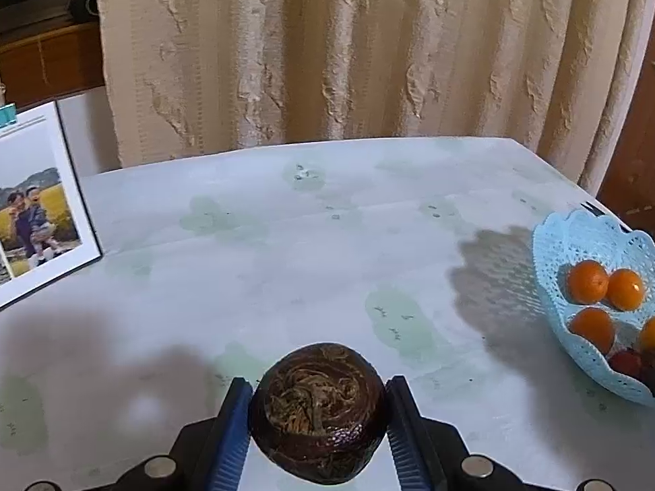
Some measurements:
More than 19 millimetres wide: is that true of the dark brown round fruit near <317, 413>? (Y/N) Y
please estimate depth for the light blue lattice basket around 327 millimetres
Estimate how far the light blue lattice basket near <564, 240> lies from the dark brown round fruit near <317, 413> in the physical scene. around 322 millimetres
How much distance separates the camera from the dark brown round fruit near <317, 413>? around 104 millimetres
